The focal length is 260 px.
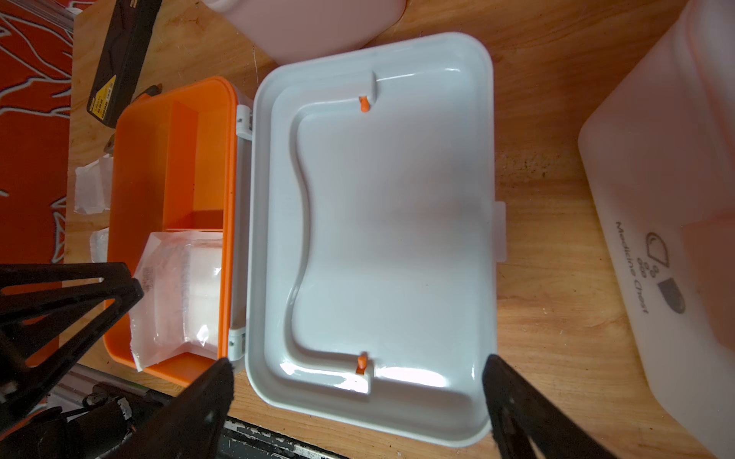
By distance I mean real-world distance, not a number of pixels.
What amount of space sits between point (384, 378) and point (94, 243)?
605 millimetres

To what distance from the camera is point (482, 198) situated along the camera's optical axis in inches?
5.84

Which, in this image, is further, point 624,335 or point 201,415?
point 624,335

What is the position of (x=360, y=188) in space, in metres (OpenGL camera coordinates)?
(0.000, 0.024, -0.186)

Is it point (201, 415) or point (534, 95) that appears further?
point (534, 95)

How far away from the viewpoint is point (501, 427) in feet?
0.28

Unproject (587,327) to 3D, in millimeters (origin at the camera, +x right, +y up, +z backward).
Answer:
(178, -75, -201)

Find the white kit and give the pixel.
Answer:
[668, 223]

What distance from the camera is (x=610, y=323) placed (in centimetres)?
19.5

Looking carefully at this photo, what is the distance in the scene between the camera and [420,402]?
6.17 inches

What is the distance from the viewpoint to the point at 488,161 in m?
0.14

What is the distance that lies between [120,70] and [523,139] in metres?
0.65

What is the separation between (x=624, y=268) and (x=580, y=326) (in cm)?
5.5

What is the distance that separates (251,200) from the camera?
0.19 metres

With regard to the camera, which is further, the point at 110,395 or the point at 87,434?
the point at 110,395

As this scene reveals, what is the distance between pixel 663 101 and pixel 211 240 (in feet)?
0.92

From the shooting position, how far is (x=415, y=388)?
162 millimetres

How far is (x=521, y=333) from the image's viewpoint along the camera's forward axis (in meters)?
0.22
